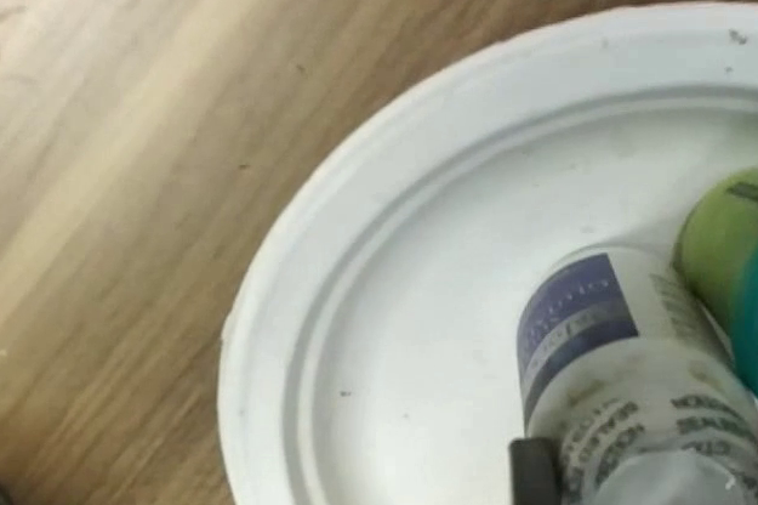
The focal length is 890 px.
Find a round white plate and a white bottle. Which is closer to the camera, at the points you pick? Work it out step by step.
Round white plate: at (548, 152), depth ≈ 20.2 cm
White bottle: at (640, 403), depth ≈ 15.1 cm
Compare the depths: 15.1 < 20.2
Answer: white bottle
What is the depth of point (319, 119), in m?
0.20
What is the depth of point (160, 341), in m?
0.23
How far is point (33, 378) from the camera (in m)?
0.24
